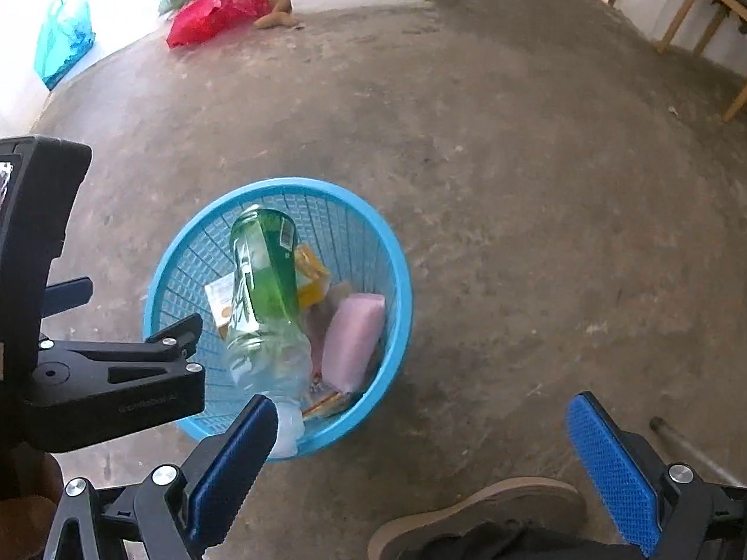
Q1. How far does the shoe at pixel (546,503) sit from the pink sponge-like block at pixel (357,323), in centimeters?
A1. Approximately 33.0 centimeters.

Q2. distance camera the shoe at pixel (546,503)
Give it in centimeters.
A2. Around 39.8 centimeters.

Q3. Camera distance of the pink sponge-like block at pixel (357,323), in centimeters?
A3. Maybe 35.4 centimeters.

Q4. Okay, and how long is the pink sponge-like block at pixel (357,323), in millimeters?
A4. I'd say 100 millimeters.

